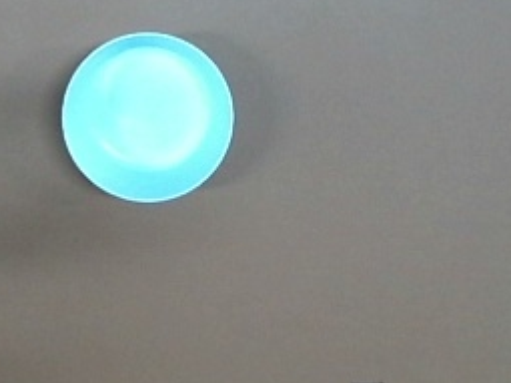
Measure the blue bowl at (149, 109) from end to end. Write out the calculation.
True span ≈ 12.6 cm
Opposite edges: (63, 117), (233, 117)
Apparent span = 233 − 63 = 170 px
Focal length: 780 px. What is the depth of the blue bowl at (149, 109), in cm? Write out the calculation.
Depth = focal length × true span / apparent span = 780 × 12.6 / 170 = 57.8 cm
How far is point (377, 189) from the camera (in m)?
0.601
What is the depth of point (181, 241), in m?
0.606
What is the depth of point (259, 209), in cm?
60.3
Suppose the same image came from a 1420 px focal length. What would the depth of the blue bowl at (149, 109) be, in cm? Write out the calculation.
Depth = focal length × true span / apparent span = 1420 × 12.6 / 170 = 105.2 cm
